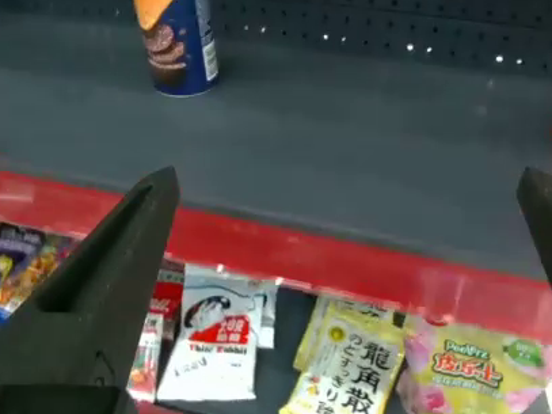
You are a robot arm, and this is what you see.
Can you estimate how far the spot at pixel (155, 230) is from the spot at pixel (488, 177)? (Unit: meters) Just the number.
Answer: 0.313
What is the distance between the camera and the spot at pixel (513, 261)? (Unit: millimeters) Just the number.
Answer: 278
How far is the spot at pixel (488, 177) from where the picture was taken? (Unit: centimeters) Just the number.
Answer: 34.8
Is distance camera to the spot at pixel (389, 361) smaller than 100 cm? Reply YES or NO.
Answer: YES
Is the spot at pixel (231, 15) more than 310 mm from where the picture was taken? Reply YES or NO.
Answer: YES
